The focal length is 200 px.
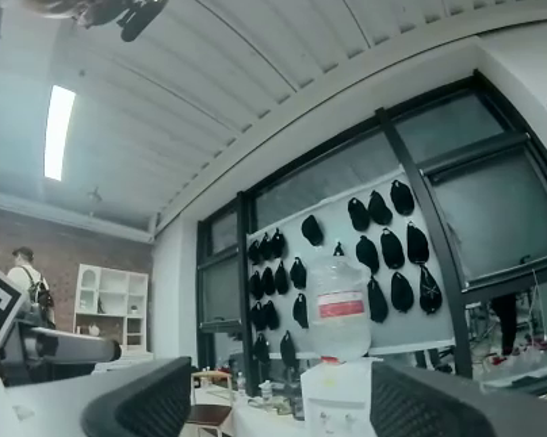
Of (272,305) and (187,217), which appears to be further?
(187,217)

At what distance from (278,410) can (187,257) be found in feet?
6.874

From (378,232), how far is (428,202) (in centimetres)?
38.3

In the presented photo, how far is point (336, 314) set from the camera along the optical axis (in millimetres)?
729

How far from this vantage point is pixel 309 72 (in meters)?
1.587

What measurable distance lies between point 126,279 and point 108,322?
2.207 feet

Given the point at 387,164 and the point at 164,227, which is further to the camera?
the point at 164,227

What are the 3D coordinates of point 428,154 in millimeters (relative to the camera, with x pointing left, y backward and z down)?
(-1106, -1288, -508)

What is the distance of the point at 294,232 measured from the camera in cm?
182.9

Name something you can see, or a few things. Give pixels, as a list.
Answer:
- clear water bottle (340,305)

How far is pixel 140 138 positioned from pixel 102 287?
6.609 feet

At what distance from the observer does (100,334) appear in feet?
6.601

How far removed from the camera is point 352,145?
1.778 meters

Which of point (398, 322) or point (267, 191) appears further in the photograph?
point (267, 191)

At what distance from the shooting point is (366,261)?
1272 mm

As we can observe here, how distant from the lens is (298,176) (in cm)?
208.1

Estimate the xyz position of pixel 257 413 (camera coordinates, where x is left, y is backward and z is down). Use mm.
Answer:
(127, -1084, 1416)

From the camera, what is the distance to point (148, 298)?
2.732 m
